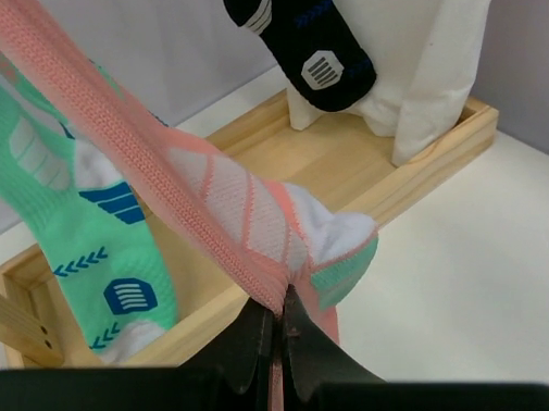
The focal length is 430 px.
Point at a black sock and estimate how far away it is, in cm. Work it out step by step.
Position in the image: (295, 16)
Edges: (274, 55), (332, 2)
Size in the image = √((332 − 274)² + (55 − 2)²) = 79 px
Physical size ≈ 7.9 cm
Distance = focal length × physical size ÷ size in the image = 430 × 7.9 ÷ 79 = 43.0 cm
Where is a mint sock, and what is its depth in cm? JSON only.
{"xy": [79, 210], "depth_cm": 37.8}
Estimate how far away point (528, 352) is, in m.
0.36
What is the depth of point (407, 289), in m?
0.42
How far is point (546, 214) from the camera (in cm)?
42.9
